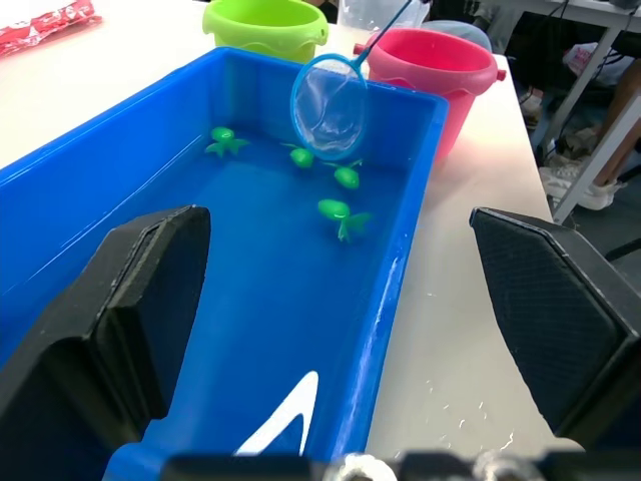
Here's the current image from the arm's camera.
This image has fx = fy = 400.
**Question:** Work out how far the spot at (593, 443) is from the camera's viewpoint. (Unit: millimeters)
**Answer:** 63 millimeters

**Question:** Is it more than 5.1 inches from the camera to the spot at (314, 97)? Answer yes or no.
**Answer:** yes

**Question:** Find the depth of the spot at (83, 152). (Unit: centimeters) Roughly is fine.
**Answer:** 21 centimeters

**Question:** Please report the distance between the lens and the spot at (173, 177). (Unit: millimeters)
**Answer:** 295 millimeters

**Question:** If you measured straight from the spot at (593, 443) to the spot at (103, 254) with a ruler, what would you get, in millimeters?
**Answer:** 86 millimeters

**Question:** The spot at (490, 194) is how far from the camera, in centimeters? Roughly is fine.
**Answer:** 35 centimeters

